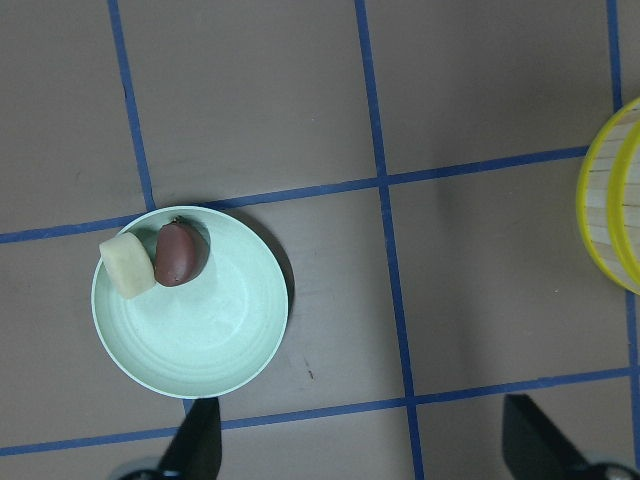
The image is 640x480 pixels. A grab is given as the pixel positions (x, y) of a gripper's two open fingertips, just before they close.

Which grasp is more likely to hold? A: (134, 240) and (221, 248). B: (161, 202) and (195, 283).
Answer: B

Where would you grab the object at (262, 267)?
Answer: [[181, 200], [184, 286]]

